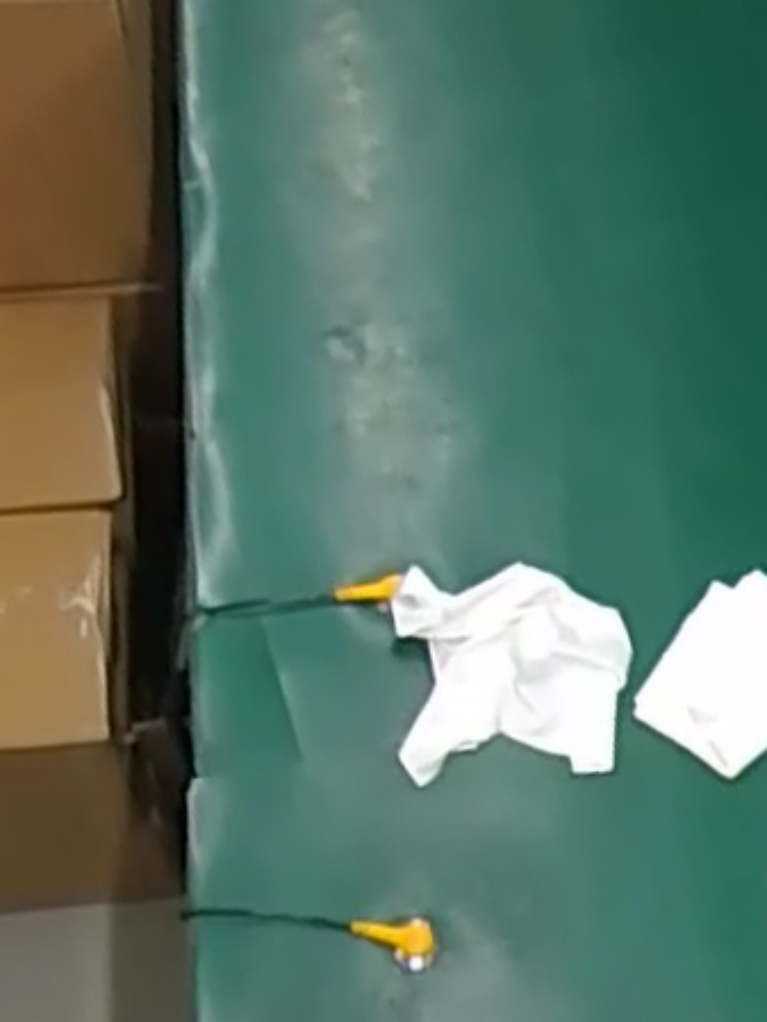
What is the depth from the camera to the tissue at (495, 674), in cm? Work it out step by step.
Opposite edges: (393, 633), (629, 635)
Actual size across the line of sight ~ 12.2 cm
Apparent size = sqrt((629 - 393)**2 + (635 - 633)**2) = 236 px
Focal length ~ 1560 px
Distance = focal length * actual size / apparent size = 1560 * 12.2 / 236 = 80.6 cm
